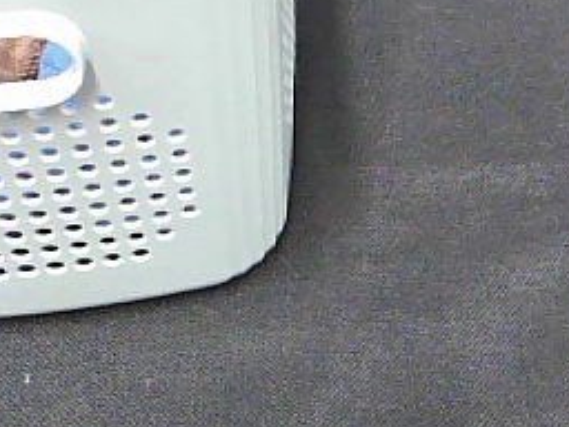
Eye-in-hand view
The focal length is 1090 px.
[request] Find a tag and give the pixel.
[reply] not in the image
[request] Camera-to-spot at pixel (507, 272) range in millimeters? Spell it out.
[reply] four hundred thirty-five millimetres
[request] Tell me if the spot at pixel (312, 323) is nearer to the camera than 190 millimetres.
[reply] no
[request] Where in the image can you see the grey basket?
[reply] (194, 101)
